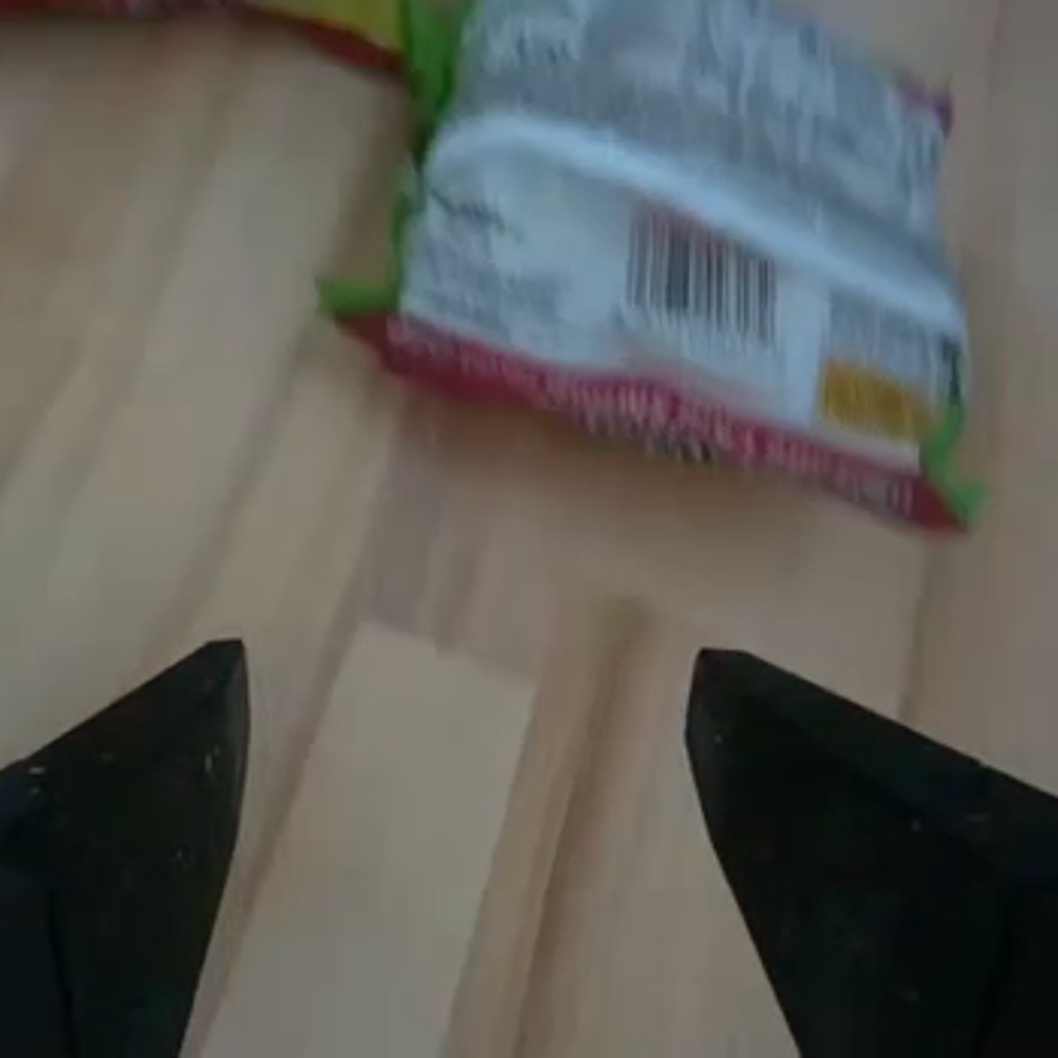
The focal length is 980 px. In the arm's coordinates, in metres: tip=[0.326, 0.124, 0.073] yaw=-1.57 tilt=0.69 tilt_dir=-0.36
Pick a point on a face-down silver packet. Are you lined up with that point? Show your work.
Face-down silver packet: pixel (675, 243)
Where the gripper would land if lowered straight down: (327, 745)
Gap right in the picture: about 0.054 m
Gap up in the picture: about 0.089 m
Picture right, in the arm's axes = (cos(yaw), sin(yaw)) = (cos(-1.57), sin(-1.57)) = (0.001, -1.000)
Picture up, in the arm's axes = (-sin(yaw), cos(yaw)) = (1.000, 0.001)
Move = gap right * picture right + gap up * picture up = 0.054 * (0.001, -1.000) + 0.089 * (1.000, 0.001) = (0.089, -0.054) m
New position = tip + move = (0.326, 0.124) + (0.089, -0.054) = (0.415, 0.070) m
Length of the move = sqrt(0.089^2 + (-0.054)^2) = 0.104 m
Lined up (within 0.02 m)? 0.104 >= 0.02, so no
